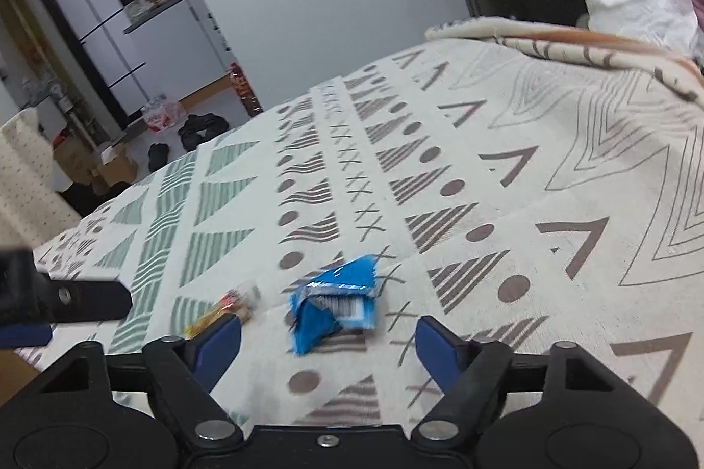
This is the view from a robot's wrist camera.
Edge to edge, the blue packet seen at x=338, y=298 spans 3.3 cm.
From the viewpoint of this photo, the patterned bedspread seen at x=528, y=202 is 20.9 cm away.
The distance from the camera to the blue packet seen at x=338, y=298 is 19.9 cm.
